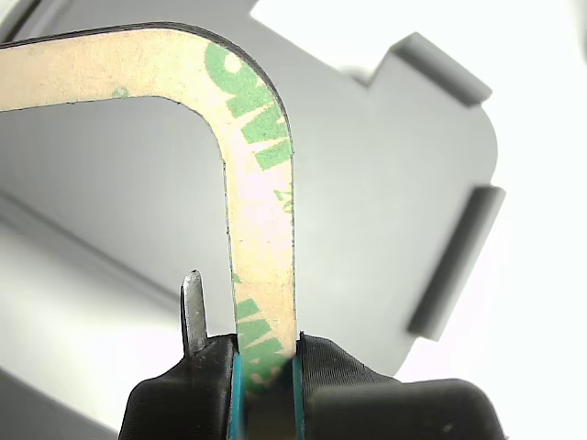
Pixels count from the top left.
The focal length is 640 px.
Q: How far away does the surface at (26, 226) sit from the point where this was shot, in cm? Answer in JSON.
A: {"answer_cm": 27.6}
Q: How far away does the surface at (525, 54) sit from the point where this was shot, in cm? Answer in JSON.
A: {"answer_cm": 40.6}
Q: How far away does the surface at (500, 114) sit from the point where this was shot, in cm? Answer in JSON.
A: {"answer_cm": 39.7}
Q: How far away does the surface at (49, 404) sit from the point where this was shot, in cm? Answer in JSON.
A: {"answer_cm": 31.0}
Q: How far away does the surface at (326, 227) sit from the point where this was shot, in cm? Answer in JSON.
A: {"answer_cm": 30.8}
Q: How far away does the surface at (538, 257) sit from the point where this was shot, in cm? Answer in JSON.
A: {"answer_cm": 40.5}
